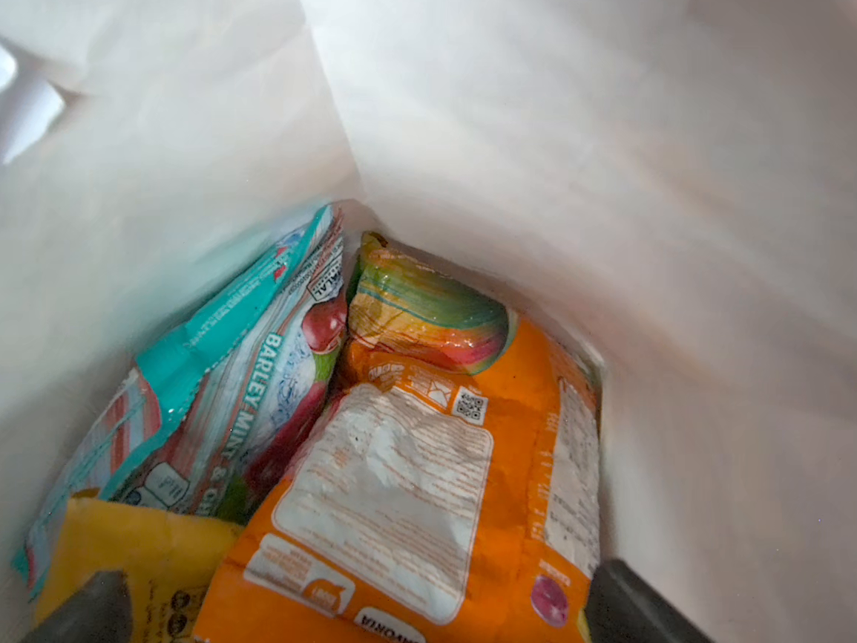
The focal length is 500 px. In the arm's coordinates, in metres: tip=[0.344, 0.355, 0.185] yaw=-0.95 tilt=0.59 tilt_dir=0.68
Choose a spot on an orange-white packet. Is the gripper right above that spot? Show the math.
Orange-white packet: at (405, 572)
Spot straight below the gripper: (359, 513)
Offset right in the picture ~ 0.013 m
Offset up in the picture ~ -0.014 m
Picture right, in the arm's axes = (cos(yaw), sin(yaw)) = (cos(-0.95), sin(-0.95)) = (0.582, -0.813)
Picture up, in the arm's axes = (-sin(yaw), cos(yaw)) = (0.813, 0.582)
Move = offset right * picture right + offset up * picture up = 0.013 * (0.582, -0.813) + (-0.014) * (0.813, 0.582) = (-0.004, -0.019) m
Goal = tip + move = (0.344, 0.355) + (-0.004, -0.019) = (0.340, 0.336) m
Length of the move = sqrt((-0.004)**2 + (-0.019)**2) = 0.019 m
Lined up (within 0.02 m)? 0.019 < 0.02, so yes
